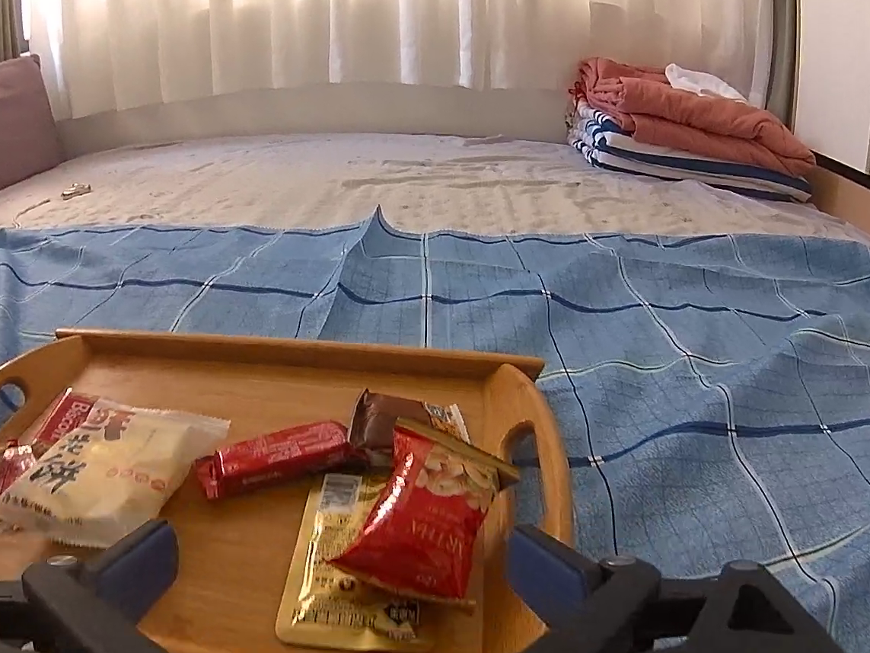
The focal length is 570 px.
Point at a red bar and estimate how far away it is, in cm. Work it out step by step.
Pixel: (280, 457)
Opposite edges: (195, 475), (352, 444)
Size in the image = √((352 - 195)² + (475 - 444)²) = 160 px
Actual size ≈ 8.3 cm
Depth = focal length × actual size / size in the image = 570 × 8.3 / 160 = 29.6 cm
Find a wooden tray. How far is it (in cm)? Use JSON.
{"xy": [272, 362], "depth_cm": 39.4}
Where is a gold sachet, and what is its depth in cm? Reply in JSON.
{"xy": [330, 575], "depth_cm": 23.6}
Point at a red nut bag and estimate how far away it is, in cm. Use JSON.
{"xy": [425, 514], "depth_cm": 22.1}
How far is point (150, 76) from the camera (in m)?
1.398
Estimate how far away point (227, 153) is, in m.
1.264
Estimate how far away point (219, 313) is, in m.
0.474
